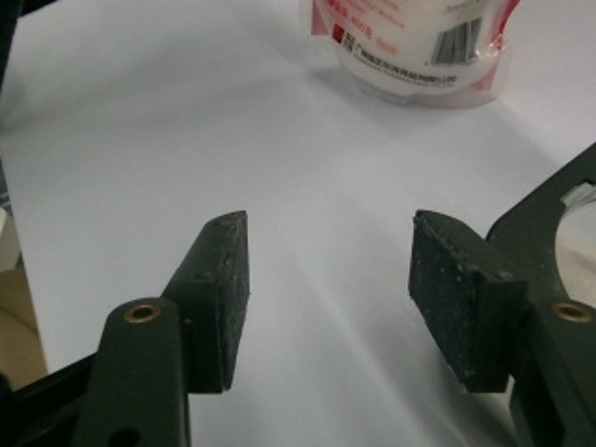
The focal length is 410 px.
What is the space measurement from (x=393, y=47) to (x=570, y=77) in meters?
0.12

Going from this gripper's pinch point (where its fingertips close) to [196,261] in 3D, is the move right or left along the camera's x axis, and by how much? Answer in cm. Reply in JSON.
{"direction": "left", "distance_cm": 2.9}

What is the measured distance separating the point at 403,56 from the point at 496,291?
0.16 meters

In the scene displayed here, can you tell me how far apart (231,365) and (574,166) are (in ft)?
0.34

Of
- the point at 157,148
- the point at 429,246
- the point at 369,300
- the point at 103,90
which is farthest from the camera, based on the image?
the point at 103,90

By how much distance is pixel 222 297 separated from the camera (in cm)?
7.6

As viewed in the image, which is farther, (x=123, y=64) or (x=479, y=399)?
(x=123, y=64)

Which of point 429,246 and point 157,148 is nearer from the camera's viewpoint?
point 429,246

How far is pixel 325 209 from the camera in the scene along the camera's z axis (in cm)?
21.3

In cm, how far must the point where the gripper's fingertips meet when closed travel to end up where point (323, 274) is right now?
8.4

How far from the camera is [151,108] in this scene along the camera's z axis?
0.28 meters

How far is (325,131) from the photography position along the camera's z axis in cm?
24.2

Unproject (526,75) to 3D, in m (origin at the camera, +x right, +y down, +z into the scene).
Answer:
(0.135, -0.087, 0.237)

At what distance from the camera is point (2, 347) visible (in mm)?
232

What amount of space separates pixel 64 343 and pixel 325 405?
13.5cm

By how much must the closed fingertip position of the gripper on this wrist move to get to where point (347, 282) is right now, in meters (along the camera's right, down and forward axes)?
(0.014, 0.019, 0.078)

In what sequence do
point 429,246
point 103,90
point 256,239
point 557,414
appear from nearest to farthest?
1. point 557,414
2. point 429,246
3. point 256,239
4. point 103,90

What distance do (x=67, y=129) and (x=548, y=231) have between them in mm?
302

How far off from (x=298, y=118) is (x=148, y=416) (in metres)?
0.22

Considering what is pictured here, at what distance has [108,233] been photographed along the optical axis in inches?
9.15

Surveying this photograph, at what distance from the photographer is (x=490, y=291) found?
2.82 inches

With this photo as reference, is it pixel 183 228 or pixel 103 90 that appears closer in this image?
pixel 183 228

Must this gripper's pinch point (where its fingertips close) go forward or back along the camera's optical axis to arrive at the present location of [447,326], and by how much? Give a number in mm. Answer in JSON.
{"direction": "back", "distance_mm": 27}

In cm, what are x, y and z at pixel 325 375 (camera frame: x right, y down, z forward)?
(1.1, 6.4, 17.0)

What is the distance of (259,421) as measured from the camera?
0.17 m

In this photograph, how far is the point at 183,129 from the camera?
0.27 m

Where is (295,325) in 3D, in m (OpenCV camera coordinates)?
(-0.001, 0.046, 0.184)
